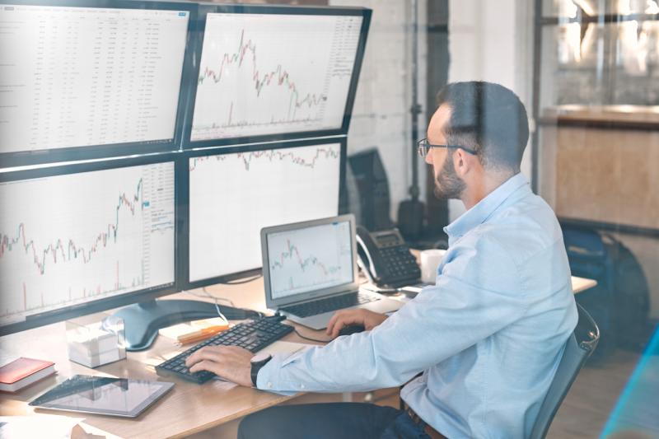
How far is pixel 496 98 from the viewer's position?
1.75 meters

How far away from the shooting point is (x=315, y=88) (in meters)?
2.20

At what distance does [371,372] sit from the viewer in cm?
151

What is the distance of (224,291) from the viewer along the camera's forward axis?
6.98ft

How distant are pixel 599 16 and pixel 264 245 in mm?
1420

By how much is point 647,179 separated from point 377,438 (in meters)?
1.50

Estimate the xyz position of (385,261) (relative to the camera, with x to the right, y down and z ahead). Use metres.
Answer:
(0.16, 0.12, 2.31)

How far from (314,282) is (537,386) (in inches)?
30.3

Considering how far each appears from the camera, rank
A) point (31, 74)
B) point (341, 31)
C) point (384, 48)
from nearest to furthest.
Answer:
point (31, 74) < point (341, 31) < point (384, 48)

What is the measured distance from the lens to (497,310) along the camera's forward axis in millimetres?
1456

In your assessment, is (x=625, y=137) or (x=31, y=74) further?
(x=625, y=137)

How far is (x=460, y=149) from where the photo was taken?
167cm

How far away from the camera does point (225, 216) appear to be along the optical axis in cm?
203

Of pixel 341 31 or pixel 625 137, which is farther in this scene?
pixel 625 137

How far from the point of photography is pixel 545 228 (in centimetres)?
154

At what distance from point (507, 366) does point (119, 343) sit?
32.7 inches

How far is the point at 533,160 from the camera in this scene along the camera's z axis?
290 cm

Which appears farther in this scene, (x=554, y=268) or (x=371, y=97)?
(x=371, y=97)

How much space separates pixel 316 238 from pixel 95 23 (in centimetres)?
83

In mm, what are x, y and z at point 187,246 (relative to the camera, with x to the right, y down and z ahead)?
(-352, 67, 1947)

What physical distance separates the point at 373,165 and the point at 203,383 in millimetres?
2036

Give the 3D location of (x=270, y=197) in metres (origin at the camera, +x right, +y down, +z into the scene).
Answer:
(-0.16, -0.06, 2.14)

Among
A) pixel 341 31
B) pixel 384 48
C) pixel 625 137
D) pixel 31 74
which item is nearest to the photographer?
pixel 31 74
